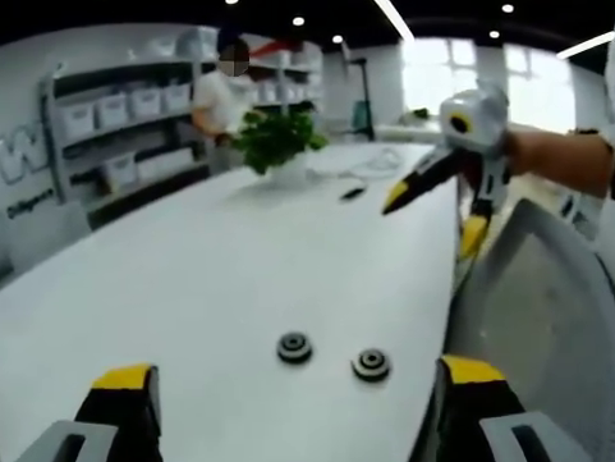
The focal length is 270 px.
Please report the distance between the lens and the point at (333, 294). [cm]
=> 42.5
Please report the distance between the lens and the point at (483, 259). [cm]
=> 33.5
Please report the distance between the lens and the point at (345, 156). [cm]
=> 153.3
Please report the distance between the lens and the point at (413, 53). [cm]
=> 403.5
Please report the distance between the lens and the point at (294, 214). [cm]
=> 77.5
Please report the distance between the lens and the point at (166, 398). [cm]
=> 25.2
